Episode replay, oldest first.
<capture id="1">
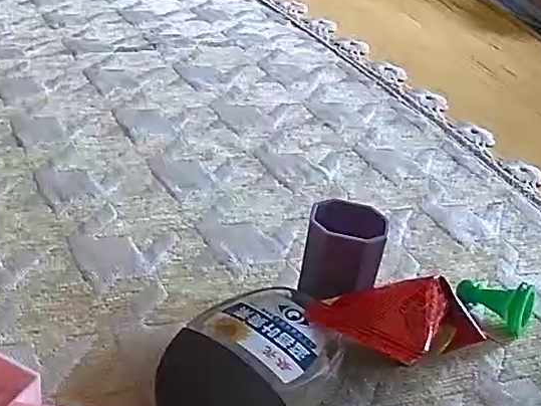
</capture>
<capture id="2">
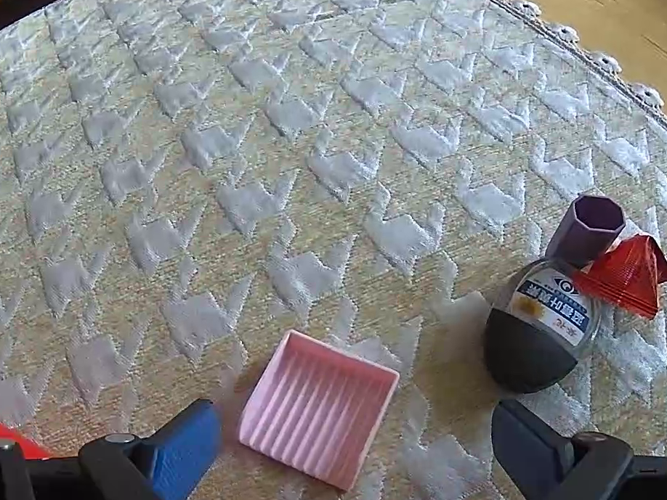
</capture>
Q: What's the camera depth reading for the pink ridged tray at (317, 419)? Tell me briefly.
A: Close to 178 millimeters.
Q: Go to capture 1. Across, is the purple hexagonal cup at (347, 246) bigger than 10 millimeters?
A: yes
